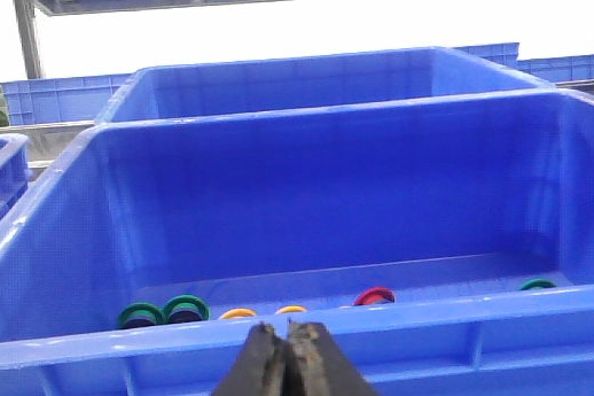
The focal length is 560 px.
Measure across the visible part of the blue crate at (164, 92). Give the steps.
Physical size ≈ 43.2 cm
Edges: (113, 96), (507, 67)
Size in pixels = √((507 − 113)² + (96 − 67)²) = 395 px
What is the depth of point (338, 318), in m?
0.212
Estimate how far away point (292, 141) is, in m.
0.494
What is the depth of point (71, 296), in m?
0.362
